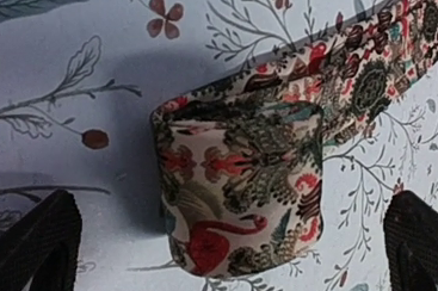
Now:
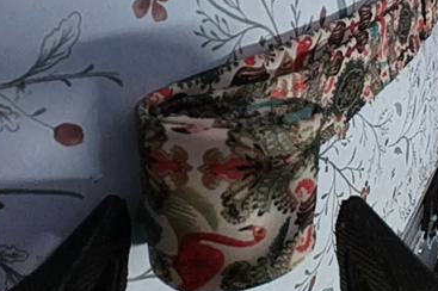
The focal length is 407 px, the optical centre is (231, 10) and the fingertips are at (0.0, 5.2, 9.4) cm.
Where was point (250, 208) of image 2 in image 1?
[249, 199]
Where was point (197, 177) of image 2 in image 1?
[200, 171]
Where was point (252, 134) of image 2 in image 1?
[247, 133]
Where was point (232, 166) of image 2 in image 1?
[230, 162]
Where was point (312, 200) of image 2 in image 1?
[315, 194]
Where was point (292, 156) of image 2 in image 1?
[289, 153]
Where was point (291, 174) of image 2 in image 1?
[289, 169]
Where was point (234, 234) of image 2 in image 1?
[236, 222]
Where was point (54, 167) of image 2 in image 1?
[83, 167]
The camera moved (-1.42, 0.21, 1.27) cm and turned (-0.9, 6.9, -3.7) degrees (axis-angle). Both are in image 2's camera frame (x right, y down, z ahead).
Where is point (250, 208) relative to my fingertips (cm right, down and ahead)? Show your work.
Match in image 1: (249, 199)
Lens distortion: noticeable, but triangulation still works here
Without the rotation = (249, 199) rotated by (0.9, -6.9, 3.7) degrees = (188, 191)
Shift in x = 188 - 250 = -62 px
Pixels from centre = 188 - 231 = -43 px
Depth = (focal length * move right - pixels from centre * move ahead) / shift = (407 * (-1.42) - (-43) * 1.27) / (-62) = (-577.94 - (-54.61)) / (-62) = -523.33 / (-62) = 8.4 cm
Right of the camera ≈ 0.4 cm
Down from the camera ≈ 4.4 cm
From the fingertips = (right, down, depth) - fingertips = (0.4, 4.4, 8.4) - (0.0, 5.2, 9.4) = (0.4, -0.8, -1.0) cm
Between the fingers? maybe
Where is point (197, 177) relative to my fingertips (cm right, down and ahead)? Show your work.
Match in image 1: (200, 171)
Lens distortion: noticeable, but triangulation still works here
Without the rotation = (200, 171) rotated by (0.9, -6.9, 3.7) degrees = (140, 163)
Shift in x = 140 - 197 = -57 px
Pixels from centre = 140 - 231 = -91 px
Depth = (focal length * move right - pixels from centre * move ahead) / shift = (407 * (-1.42) - (-91) * 1.27) / (-57) = (-577.94 - (-115.57)) / (-57) = -462.37 / (-57) = 8.1 cm
Right of the camera ≈ -0.7 cm
Down from the camera ≈ 3.5 cm
From the fingertips = (right, down, depth) - fingertips = (-0.7, 3.5, 8.1) - (0.0, 5.2, 9.4) = (-0.7, -1.7, -1.3) cm
Between the fingers? no
